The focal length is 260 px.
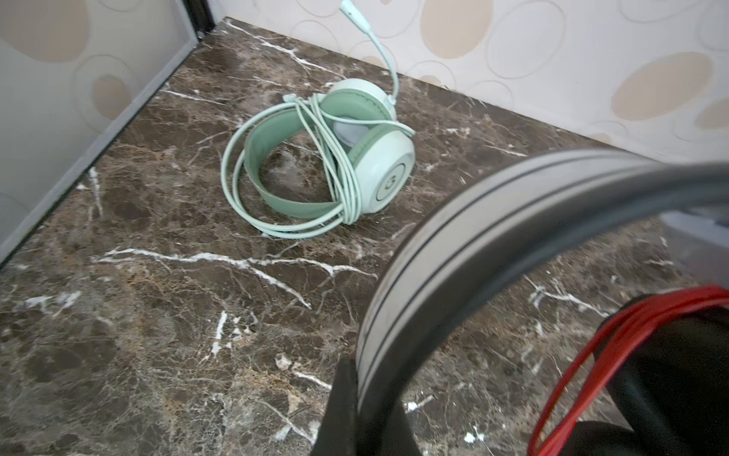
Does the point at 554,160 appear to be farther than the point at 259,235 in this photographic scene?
No

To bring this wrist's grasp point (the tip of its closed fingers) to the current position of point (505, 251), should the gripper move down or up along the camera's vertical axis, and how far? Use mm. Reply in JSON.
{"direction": "up", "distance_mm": 47}

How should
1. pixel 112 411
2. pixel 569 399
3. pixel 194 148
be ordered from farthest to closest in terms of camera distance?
pixel 194 148
pixel 569 399
pixel 112 411

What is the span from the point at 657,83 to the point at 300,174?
1.830 feet

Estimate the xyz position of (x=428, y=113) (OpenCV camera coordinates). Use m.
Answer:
(0.116, -0.184, 0.438)

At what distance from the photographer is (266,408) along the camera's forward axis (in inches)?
9.57

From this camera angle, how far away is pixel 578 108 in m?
0.449

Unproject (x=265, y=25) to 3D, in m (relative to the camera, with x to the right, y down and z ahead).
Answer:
(-0.176, -0.346, 0.466)

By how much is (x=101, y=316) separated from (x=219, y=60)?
0.375 metres

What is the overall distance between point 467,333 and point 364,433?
0.913 feet

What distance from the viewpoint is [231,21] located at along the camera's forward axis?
1.510ft

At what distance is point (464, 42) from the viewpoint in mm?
415

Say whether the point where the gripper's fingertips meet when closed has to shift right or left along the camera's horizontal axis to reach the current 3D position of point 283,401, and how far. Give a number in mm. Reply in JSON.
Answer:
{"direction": "left", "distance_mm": 75}

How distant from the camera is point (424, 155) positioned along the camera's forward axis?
0.400 m

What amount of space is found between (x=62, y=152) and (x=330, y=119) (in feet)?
1.184

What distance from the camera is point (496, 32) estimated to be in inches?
15.47

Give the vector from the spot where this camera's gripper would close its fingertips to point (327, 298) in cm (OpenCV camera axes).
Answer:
(-3.9, 2.5, 19.8)

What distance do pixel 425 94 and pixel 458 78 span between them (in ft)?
0.218

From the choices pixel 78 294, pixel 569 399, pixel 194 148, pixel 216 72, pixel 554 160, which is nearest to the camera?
pixel 554 160

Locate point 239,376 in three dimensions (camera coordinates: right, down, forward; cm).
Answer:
(-11.9, 13.6, 25.0)

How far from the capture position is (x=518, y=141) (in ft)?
1.453

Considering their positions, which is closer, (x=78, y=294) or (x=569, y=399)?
(x=78, y=294)

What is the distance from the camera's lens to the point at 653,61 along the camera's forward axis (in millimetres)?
373

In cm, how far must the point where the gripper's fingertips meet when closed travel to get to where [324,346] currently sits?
19.4

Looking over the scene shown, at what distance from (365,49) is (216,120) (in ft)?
0.921

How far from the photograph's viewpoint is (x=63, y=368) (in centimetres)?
23.3

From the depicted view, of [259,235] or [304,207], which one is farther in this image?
[259,235]
